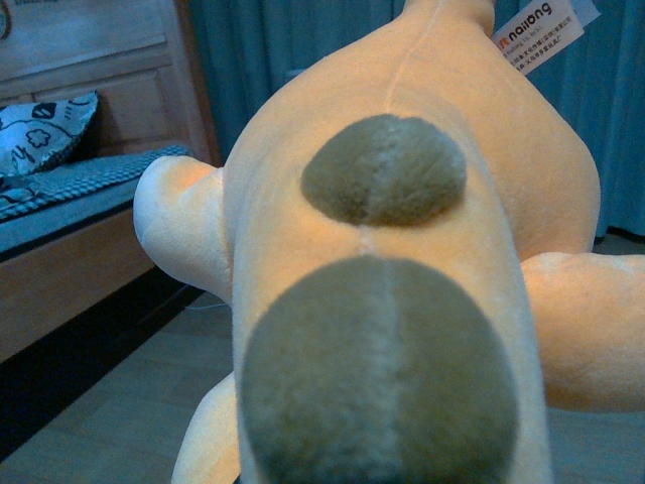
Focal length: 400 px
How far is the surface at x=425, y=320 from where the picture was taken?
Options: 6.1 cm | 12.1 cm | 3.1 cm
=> 6.1 cm
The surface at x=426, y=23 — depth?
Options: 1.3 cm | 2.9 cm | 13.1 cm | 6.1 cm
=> 13.1 cm
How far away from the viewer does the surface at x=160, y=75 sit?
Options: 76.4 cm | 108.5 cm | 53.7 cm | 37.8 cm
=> 108.5 cm
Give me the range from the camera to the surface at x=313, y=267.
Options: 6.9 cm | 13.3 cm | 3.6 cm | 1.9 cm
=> 6.9 cm
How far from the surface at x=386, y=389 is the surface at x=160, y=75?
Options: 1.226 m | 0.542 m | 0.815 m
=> 1.226 m
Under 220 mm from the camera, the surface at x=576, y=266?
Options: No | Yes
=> Yes
